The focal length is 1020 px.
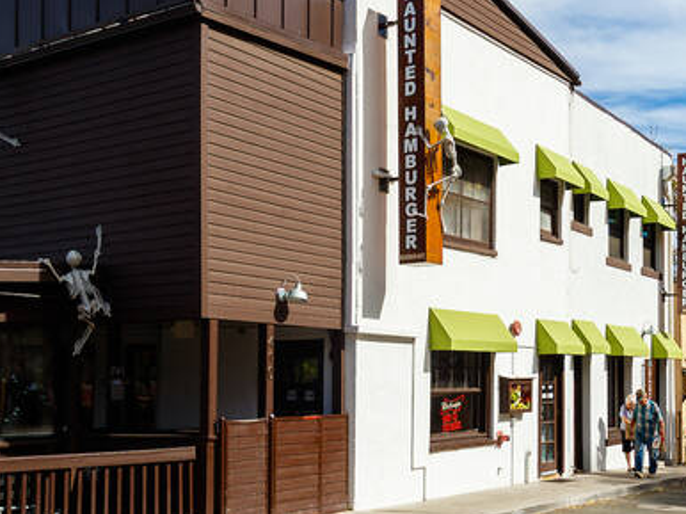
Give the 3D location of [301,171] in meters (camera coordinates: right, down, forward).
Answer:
(-0.57, -1.17, 14.03)

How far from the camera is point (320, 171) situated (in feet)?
47.2

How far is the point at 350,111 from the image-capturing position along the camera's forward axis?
14901mm

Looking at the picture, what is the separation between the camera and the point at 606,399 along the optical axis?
75.9ft

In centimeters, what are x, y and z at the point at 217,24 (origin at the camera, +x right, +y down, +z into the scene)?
(-154, -288, 1269)

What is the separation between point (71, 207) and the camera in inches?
557

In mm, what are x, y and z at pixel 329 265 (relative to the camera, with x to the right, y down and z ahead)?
(-184, 125, 14399)

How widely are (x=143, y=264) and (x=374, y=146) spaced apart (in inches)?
161

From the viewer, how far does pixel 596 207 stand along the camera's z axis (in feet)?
75.9

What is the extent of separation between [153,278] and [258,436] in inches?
93.6

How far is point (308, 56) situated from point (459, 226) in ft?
15.2

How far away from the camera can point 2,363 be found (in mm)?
15512

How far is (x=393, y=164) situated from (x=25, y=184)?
539 cm

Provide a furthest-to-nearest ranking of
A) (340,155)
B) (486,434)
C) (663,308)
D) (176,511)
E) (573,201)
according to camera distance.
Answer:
(663,308) > (573,201) > (486,434) > (340,155) > (176,511)

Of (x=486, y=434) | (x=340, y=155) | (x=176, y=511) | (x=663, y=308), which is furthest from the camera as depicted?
(x=663, y=308)

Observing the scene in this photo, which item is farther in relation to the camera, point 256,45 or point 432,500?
point 432,500

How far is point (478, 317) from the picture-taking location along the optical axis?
17266 mm

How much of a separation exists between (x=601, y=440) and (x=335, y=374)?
10060 millimetres

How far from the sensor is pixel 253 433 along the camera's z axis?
41.5ft

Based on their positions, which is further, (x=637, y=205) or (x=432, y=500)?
(x=637, y=205)

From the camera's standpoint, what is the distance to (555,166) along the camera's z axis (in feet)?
65.2

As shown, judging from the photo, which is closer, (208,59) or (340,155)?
(208,59)

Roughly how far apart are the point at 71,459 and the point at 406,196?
6.42 meters
